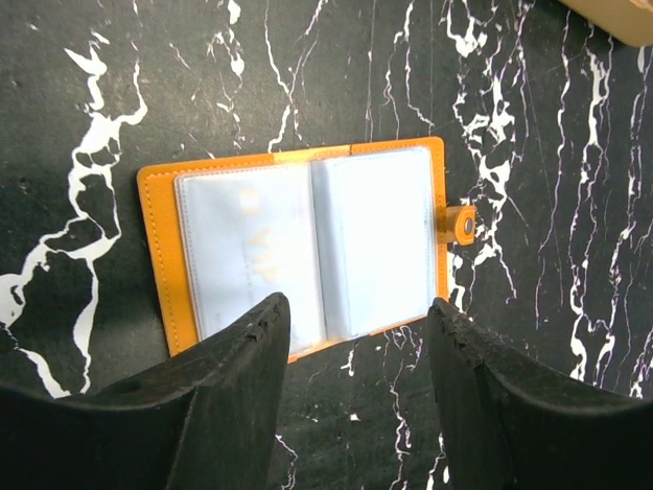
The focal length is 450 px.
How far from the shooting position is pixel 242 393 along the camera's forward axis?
93mm

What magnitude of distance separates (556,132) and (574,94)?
3.0cm

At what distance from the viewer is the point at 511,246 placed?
0.975 feet

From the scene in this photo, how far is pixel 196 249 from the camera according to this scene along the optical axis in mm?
196

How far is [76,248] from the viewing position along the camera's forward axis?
0.614ft

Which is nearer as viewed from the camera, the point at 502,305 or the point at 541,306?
the point at 502,305

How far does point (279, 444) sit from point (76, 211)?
0.152 metres

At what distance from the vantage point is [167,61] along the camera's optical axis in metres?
0.190

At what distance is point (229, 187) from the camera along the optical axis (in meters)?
0.198

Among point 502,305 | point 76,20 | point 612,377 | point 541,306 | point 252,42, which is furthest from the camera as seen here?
point 612,377

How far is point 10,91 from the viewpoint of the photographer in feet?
0.558

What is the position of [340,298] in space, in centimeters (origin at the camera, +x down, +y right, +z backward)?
(2.7, 0.7, -23.2)

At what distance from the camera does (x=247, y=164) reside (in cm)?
20.3

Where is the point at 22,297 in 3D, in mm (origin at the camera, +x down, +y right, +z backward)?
(20, -116, -182)

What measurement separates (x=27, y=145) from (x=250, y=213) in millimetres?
85

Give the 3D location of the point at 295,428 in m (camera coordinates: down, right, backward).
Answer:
(0.100, -0.017, -0.246)

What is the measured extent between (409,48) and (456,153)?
0.214 feet

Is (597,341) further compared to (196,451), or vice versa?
(597,341)

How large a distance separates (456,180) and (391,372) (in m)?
0.122

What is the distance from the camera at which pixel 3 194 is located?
0.572ft

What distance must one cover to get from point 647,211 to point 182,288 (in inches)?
14.99

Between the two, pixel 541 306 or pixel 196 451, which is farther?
pixel 541 306

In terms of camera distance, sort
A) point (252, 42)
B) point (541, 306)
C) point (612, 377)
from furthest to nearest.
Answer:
point (612, 377) > point (541, 306) > point (252, 42)
